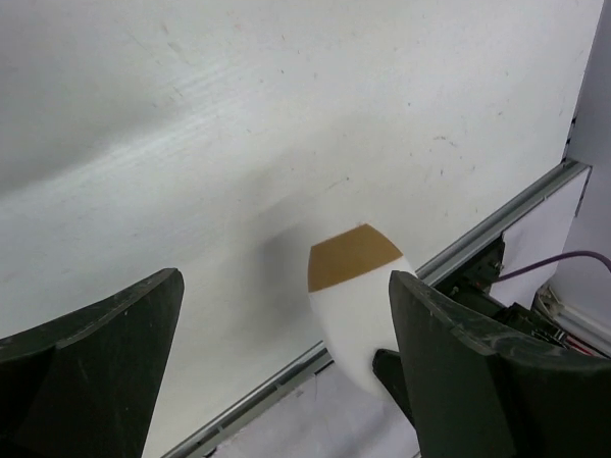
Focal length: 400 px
In terms of distance to the camera, between the spot at column 158, row 368 and the spot at column 501, row 384 the larger belongs to the spot at column 158, row 368.
From the viewpoint of this photo, the spot at column 442, row 452 is 0.096 meters away.
The vector from the spot at column 115, row 113 to the spot at column 333, row 18 has a length of 0.131 meters.
Measured from the camera, the spot at column 115, row 113 is 0.186 meters away.
The distance from the camera to the spot at column 333, row 18 comes out to 0.229 meters.
Measured from the camera, the spot at column 78, row 187 is 0.191 meters away.
From the viewpoint of this photo, the spot at column 255, row 219 is 0.265 meters away.
The 3D distance between the spot at column 78, row 187 and the spot at column 501, row 384 comes to 0.194 meters.
